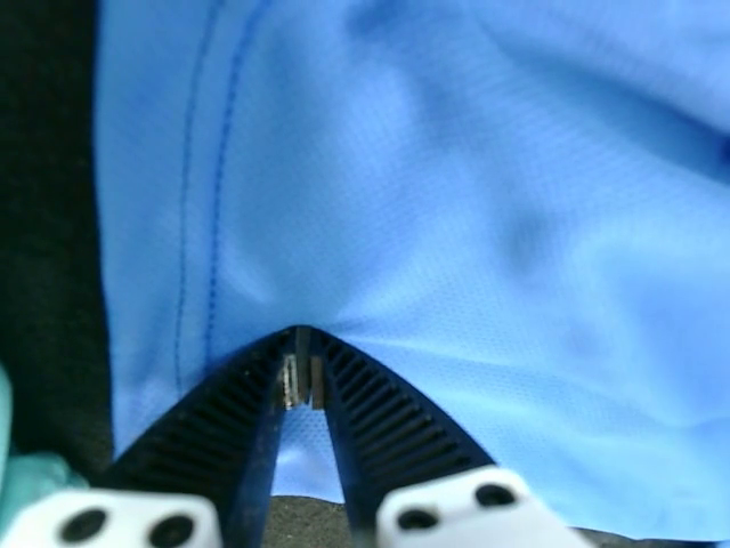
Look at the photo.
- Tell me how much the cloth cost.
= I can't tell what the cloth cost from a photo.
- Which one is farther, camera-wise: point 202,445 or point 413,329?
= point 413,329
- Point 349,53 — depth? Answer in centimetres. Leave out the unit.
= 10
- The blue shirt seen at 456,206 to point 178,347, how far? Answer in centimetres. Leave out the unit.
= 8
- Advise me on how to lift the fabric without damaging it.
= Pinch a small fold firmly and lift slowly, so the cloth doesn't snag or stretch.
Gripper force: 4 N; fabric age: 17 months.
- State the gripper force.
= 4 N
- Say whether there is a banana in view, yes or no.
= No, there is no banana in view.
